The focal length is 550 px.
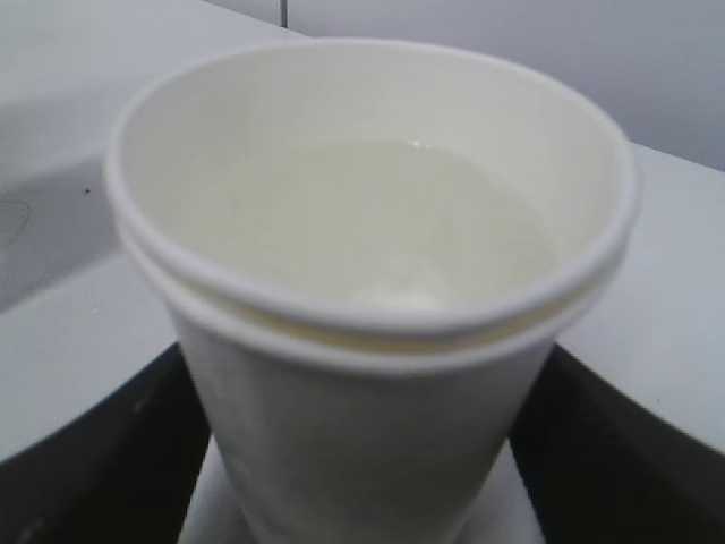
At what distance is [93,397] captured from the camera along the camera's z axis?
143 mm

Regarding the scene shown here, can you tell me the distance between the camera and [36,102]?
0.286m

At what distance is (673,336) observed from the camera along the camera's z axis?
16.3cm

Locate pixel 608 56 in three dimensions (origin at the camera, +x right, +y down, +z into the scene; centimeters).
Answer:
(12.4, -9.9, 28.6)

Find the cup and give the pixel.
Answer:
[363,431]

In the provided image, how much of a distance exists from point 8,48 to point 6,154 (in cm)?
15.1

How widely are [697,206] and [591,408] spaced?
0.173 meters

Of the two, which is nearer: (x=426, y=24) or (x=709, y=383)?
(x=709, y=383)

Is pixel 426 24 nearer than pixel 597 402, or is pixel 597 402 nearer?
pixel 597 402

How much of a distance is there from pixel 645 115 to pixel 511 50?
0.081 meters

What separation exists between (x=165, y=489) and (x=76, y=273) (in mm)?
111

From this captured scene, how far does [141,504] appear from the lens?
8.3 cm

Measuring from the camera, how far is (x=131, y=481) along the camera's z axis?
0.080 meters

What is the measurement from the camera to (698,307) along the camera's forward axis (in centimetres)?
17.4

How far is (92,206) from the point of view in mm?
211

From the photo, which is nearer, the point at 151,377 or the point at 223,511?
the point at 151,377

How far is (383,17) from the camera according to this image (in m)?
0.363

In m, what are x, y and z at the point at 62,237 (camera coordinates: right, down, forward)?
(-0.105, -0.005, 0.195)
